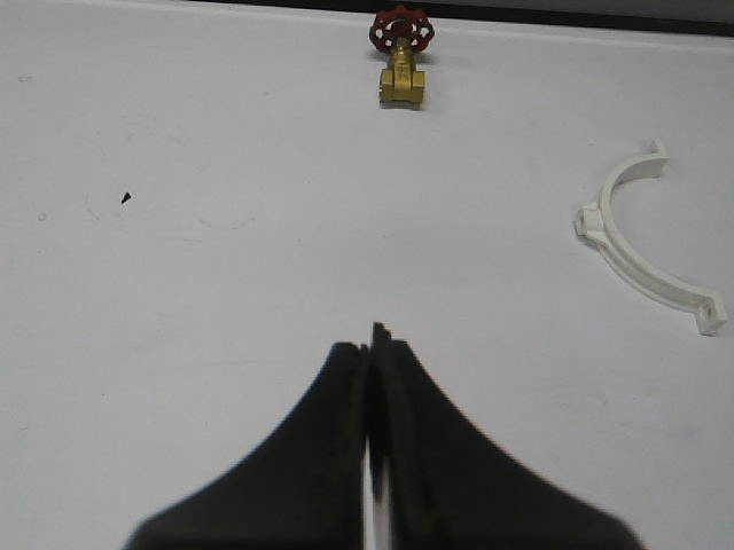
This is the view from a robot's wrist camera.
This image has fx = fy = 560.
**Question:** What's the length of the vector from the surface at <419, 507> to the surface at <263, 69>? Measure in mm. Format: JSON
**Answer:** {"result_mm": 447}

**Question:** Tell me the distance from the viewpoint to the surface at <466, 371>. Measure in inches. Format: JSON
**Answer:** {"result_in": 12.8}

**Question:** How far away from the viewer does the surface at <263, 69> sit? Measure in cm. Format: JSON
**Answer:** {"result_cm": 46.4}

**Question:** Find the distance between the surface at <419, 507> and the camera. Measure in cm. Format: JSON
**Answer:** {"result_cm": 6.4}

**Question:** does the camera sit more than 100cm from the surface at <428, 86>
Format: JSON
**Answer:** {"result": false}

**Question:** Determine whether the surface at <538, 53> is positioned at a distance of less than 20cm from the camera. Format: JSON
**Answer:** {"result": false}

